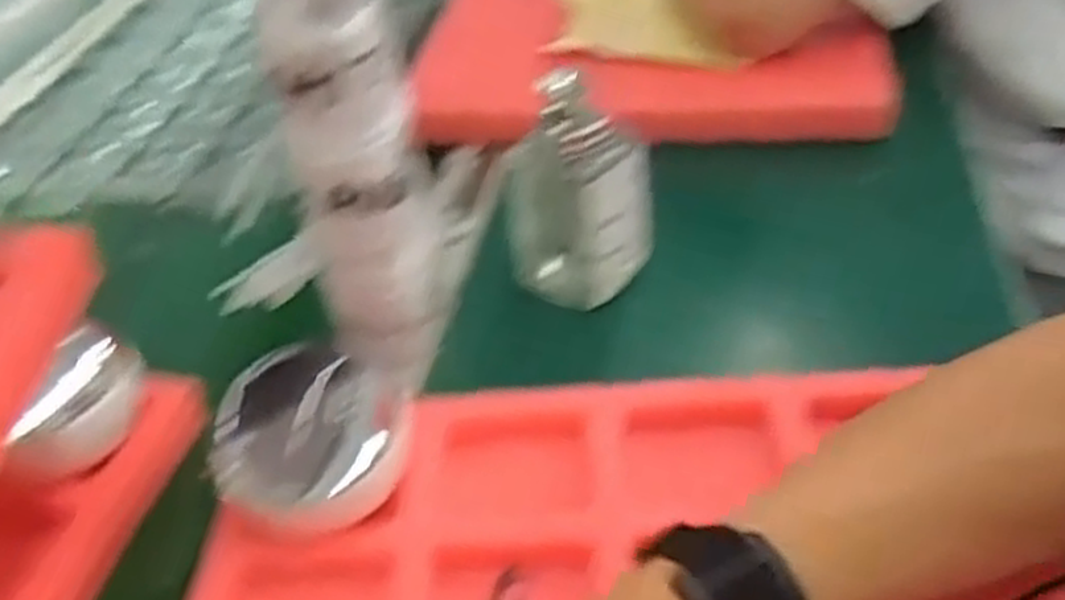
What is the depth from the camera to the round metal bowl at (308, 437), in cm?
40.5
